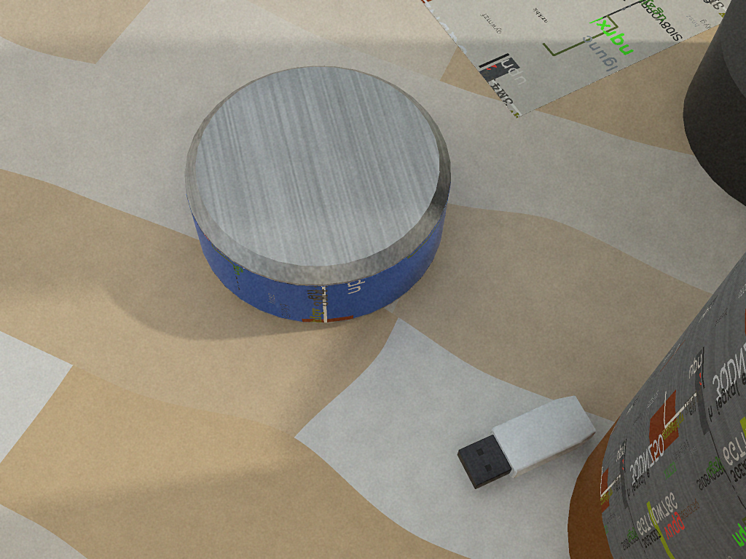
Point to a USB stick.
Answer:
[527, 442]

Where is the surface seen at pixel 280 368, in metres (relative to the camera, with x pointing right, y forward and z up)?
(-0.030, 0.288, -0.029)

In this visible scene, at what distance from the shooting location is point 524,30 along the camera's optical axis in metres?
0.359

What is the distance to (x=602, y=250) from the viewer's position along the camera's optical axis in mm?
311

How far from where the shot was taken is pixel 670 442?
0.587 ft

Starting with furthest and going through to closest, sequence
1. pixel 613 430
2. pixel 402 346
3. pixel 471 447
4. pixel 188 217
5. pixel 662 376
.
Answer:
pixel 188 217, pixel 402 346, pixel 471 447, pixel 613 430, pixel 662 376

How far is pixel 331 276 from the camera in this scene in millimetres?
267

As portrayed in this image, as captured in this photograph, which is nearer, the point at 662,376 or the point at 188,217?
the point at 662,376

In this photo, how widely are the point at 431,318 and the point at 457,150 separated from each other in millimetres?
70

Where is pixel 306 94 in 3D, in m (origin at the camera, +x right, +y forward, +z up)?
(-0.022, 0.297, 0.061)

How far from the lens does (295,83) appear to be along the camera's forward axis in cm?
29.9

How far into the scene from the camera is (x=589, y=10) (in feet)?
1.197

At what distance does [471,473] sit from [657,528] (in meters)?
0.082

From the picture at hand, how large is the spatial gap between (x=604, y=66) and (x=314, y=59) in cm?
11.3

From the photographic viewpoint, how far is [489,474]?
266 millimetres

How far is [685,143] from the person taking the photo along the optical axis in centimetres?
33.4

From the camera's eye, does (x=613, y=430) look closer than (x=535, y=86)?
Yes

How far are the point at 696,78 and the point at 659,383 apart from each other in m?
0.177
